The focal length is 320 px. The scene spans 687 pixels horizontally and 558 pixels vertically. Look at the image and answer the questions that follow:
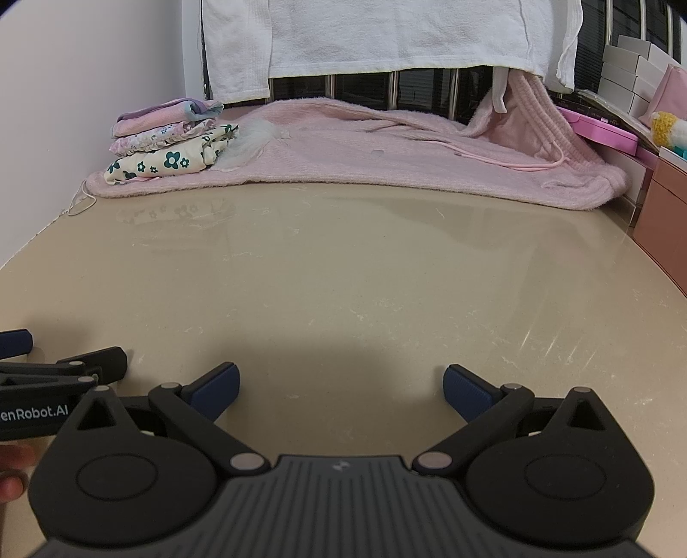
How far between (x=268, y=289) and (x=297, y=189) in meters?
0.185

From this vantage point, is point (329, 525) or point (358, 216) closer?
point (329, 525)

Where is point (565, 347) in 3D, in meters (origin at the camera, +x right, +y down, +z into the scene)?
(0.147, 0.036, 0.173)

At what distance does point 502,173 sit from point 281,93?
0.441 meters

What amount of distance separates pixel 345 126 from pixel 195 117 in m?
0.271

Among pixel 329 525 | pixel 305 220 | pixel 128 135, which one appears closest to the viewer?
pixel 329 525

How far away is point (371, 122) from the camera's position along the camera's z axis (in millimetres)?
538

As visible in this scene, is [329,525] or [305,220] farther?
[305,220]

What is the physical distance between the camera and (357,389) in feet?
0.516

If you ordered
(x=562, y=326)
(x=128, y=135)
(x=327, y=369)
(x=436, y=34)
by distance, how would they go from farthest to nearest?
(x=436, y=34) → (x=128, y=135) → (x=562, y=326) → (x=327, y=369)

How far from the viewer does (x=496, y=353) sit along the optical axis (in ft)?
0.569

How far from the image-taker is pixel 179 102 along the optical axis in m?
0.341

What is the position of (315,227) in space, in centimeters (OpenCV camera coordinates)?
(-2.5, -5.9, 28.6)

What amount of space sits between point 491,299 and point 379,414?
4.79 inches

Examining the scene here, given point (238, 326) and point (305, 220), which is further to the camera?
point (305, 220)

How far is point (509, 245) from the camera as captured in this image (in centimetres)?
27.0

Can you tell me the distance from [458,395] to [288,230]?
0.682 feet

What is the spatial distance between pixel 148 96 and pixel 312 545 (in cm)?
78.8

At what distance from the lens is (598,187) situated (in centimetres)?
35.0

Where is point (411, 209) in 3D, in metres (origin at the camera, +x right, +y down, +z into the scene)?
(0.072, -0.087, 0.319)

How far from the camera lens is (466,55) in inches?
16.28

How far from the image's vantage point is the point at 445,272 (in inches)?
9.24

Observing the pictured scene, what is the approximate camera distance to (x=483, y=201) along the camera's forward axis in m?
0.349
